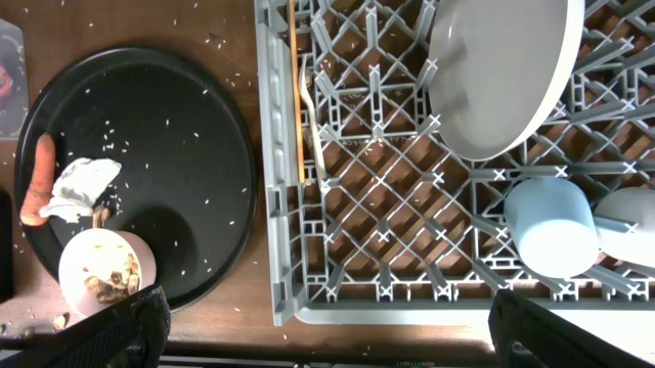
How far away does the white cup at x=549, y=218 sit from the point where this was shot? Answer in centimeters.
28.5 cm

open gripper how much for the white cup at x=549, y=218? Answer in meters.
0.071 m

